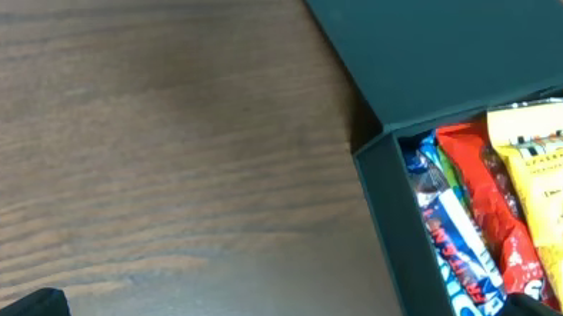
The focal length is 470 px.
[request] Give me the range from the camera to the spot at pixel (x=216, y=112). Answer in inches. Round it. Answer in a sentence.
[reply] In camera coordinates, the spot at pixel (x=216, y=112) has a depth of 15 in.
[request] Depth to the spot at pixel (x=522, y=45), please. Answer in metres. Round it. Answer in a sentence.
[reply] Seen from the camera, the spot at pixel (x=522, y=45) lies at a depth of 0.35 m.
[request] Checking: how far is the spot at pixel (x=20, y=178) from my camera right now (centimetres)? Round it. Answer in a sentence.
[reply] The spot at pixel (x=20, y=178) lies at roughly 35 cm from the camera.
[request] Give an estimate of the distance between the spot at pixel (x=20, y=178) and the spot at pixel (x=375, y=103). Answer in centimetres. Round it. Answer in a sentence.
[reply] Measured in 3D, the distance from the spot at pixel (x=20, y=178) to the spot at pixel (x=375, y=103) is 27 cm.
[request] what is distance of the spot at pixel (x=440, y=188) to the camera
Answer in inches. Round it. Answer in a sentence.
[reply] The z-distance from the camera to the spot at pixel (x=440, y=188) is 13 in.
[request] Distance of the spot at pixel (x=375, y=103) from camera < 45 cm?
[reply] yep
